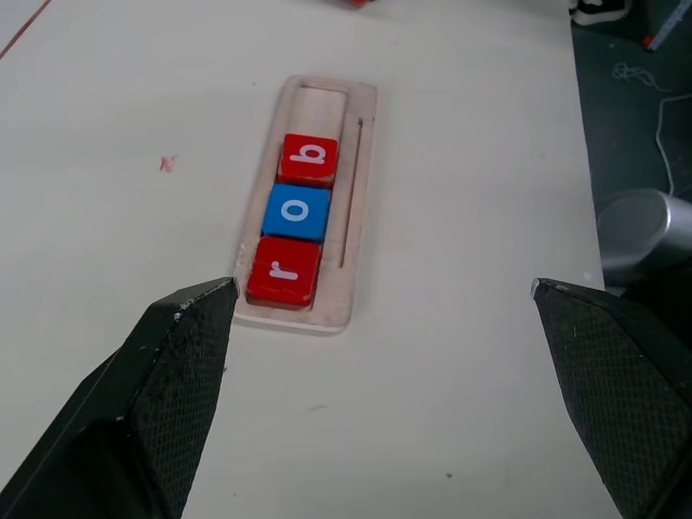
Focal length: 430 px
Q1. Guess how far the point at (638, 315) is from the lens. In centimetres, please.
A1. 7.5 cm

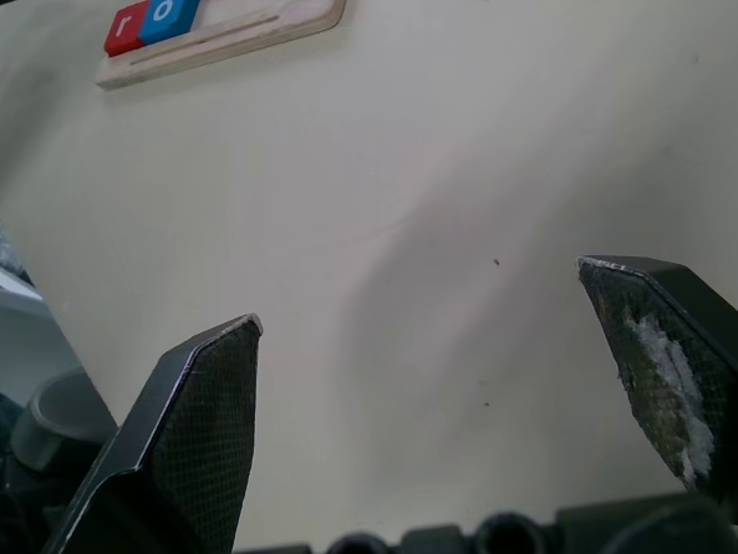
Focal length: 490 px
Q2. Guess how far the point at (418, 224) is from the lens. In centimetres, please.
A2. 15.8 cm

